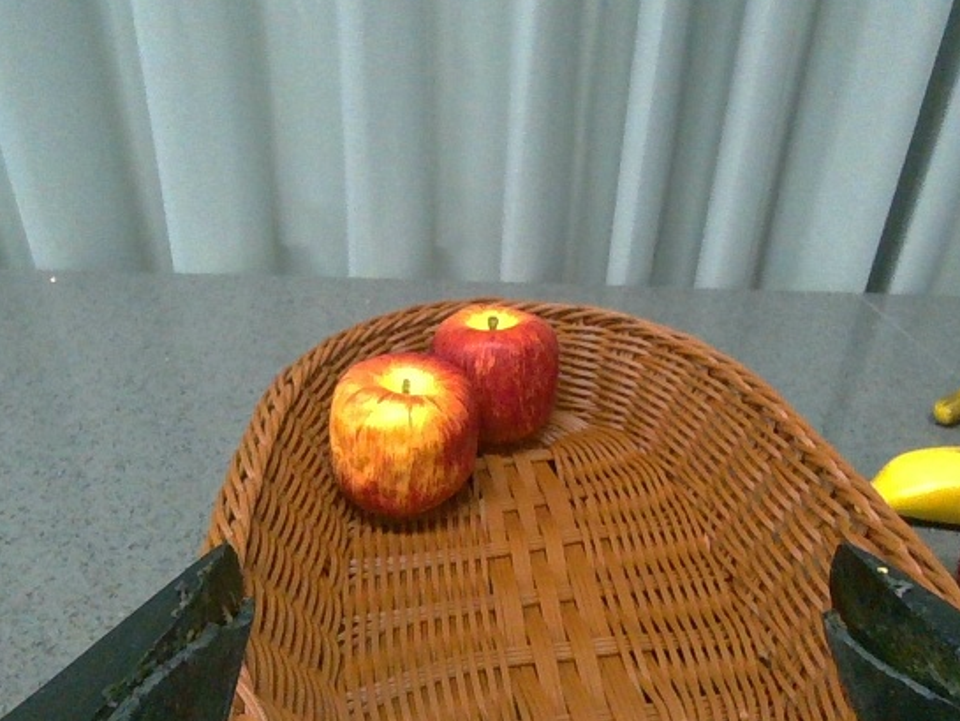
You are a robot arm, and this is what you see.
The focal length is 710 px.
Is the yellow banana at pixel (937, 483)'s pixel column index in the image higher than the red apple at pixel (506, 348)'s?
Yes
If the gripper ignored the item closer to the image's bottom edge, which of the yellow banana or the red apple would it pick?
The red apple
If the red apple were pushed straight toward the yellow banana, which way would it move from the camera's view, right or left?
Right
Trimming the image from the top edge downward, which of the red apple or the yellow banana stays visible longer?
The yellow banana
